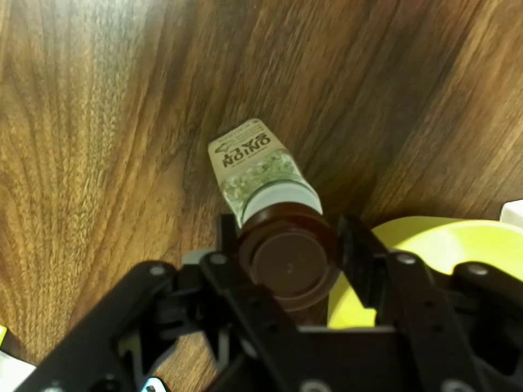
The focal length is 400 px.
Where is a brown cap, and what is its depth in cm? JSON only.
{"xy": [289, 246], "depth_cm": 16.2}
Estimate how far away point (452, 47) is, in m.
0.273
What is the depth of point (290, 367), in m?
0.073
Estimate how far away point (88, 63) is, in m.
0.249
